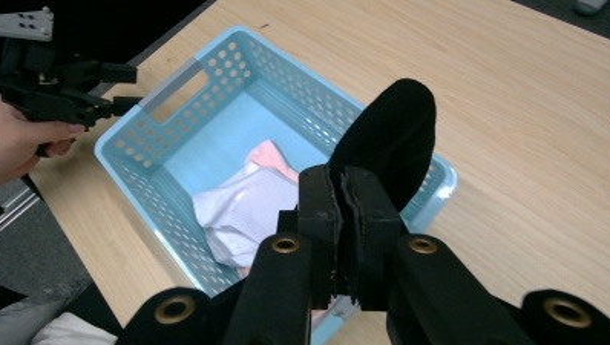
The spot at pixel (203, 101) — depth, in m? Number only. 0.40
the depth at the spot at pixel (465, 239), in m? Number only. 0.32
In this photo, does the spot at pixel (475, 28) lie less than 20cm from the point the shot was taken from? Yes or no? No.
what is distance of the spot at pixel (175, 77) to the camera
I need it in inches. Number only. 14
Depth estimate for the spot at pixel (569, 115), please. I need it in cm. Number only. 35
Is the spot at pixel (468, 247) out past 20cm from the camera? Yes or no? Yes.
